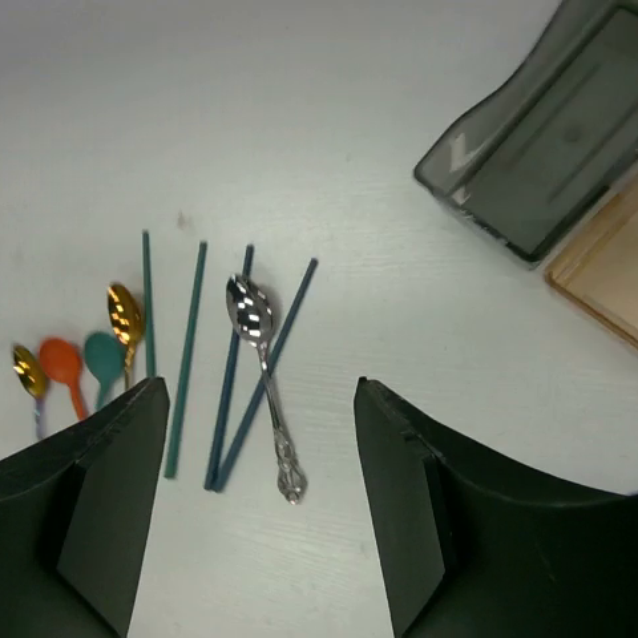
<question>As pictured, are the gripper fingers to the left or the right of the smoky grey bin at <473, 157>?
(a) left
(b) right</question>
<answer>a</answer>
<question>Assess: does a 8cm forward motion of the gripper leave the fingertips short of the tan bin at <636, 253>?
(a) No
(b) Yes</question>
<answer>b</answer>
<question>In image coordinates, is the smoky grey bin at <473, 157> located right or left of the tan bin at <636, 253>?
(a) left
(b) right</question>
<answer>a</answer>
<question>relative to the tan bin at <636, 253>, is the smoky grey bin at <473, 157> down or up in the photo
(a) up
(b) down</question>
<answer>a</answer>
